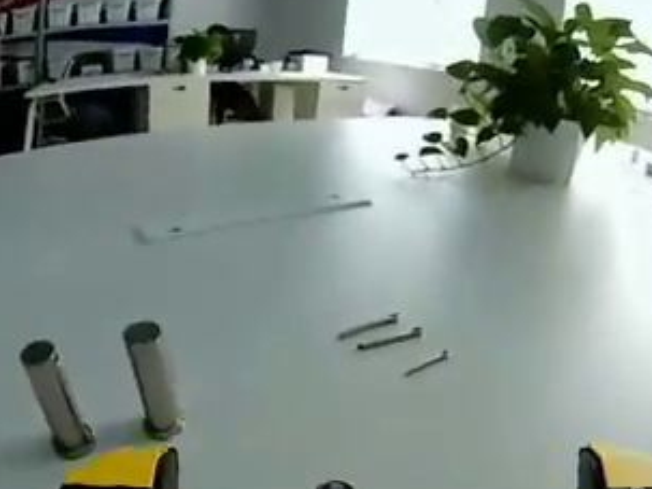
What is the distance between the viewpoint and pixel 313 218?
1.738 feet

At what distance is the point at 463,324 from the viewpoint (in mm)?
343

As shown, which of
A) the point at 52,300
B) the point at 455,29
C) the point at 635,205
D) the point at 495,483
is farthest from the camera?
the point at 455,29

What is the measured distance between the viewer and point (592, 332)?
333 mm

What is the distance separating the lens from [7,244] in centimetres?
41.8

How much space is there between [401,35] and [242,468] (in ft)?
12.53

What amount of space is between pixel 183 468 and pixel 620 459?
19.8 cm

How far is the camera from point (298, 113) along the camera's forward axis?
11.472 feet

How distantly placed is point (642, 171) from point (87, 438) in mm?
1388

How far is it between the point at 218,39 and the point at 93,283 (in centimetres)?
314.7

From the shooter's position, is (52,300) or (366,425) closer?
(366,425)

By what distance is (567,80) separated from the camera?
2.273ft

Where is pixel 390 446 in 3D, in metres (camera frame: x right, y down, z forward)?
(0.033, 0.109, 0.228)

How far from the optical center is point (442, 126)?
128.1 cm

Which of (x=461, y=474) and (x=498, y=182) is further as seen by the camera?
(x=498, y=182)

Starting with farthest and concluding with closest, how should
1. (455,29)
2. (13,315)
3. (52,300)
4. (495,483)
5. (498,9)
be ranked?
(455,29)
(498,9)
(52,300)
(13,315)
(495,483)

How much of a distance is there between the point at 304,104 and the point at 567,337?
3311 mm

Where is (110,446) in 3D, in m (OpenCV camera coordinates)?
(-0.119, 0.108, 0.211)

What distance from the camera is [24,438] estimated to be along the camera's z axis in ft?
0.66

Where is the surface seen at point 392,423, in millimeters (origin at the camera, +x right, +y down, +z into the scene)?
(37, 102, 245)

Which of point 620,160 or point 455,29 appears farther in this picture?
point 455,29

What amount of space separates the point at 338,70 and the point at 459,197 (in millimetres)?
3939

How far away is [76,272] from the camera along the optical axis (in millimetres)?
376
